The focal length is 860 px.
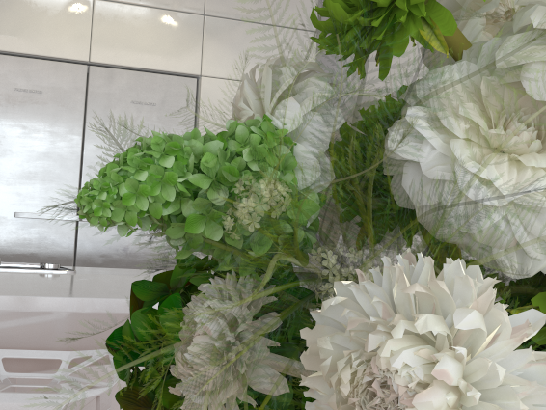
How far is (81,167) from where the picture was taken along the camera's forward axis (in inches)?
156

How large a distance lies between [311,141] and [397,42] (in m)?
0.05

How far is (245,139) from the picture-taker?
0.31 meters

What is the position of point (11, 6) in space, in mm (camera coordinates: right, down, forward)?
(-1204, -912, 3805)

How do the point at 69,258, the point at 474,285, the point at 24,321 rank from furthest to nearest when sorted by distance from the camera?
1. the point at 69,258
2. the point at 24,321
3. the point at 474,285

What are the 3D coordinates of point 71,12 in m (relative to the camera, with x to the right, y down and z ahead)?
(-0.95, -0.91, 3.92)

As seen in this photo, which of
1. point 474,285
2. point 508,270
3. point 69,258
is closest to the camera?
point 474,285

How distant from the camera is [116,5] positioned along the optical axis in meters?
4.01

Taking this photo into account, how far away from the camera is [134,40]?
13.3 feet

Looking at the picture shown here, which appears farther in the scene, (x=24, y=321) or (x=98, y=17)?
(x=98, y=17)

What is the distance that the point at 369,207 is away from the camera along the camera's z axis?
0.99ft

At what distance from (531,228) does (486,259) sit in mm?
16

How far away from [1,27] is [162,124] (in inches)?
34.8

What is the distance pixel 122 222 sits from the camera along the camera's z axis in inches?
12.0

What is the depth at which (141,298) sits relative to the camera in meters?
0.40

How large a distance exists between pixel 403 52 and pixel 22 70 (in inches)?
149

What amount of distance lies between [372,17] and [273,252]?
0.30 ft

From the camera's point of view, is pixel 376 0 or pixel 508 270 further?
pixel 376 0

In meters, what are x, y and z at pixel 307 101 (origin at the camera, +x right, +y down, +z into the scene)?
(0.01, -0.04, 0.33)

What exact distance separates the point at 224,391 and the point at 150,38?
155 inches

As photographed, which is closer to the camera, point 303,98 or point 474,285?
point 474,285

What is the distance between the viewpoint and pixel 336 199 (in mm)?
297

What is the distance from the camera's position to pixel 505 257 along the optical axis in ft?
0.88
